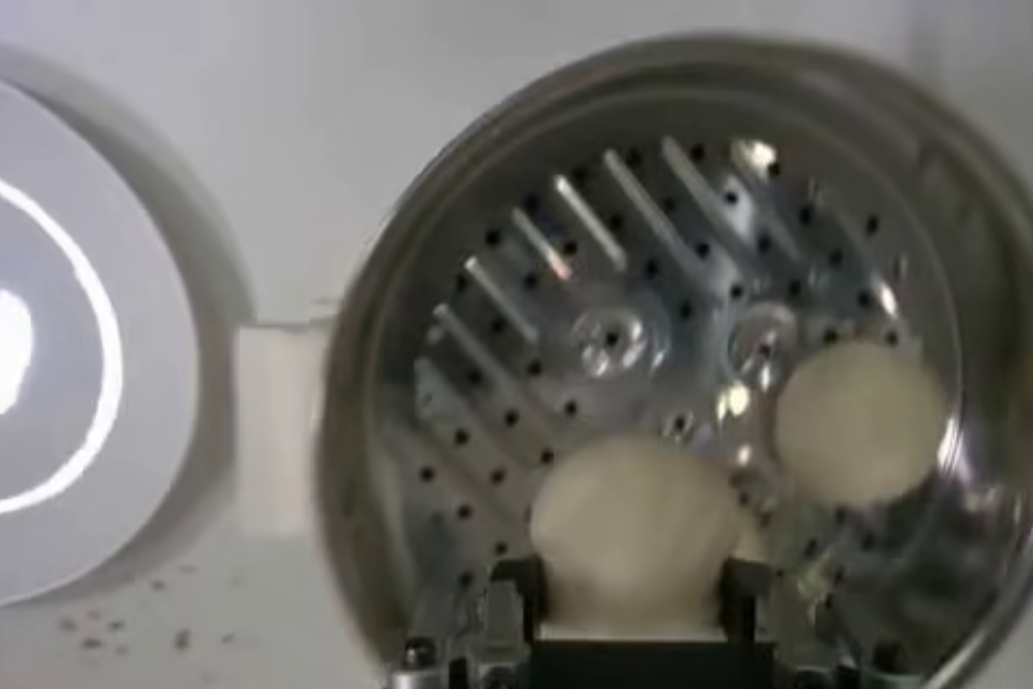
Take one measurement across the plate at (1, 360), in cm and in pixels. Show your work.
Real size ≈ 28.6 cm
Edge pixels: (44, 110), (44, 591)
Size in pixels = 591 - 110 = 481 px
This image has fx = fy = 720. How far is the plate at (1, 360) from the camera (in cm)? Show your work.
Distance from the camera = focal length × real size / size in pixels = 720 × 28.6 / 481 = 42.8 cm
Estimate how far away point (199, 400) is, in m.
0.418
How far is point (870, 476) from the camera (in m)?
0.305
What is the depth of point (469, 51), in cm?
42.0
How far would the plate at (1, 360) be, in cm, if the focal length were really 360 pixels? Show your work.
Distance from the camera = focal length × real size / size in pixels = 360 × 28.6 / 481 = 21.4 cm
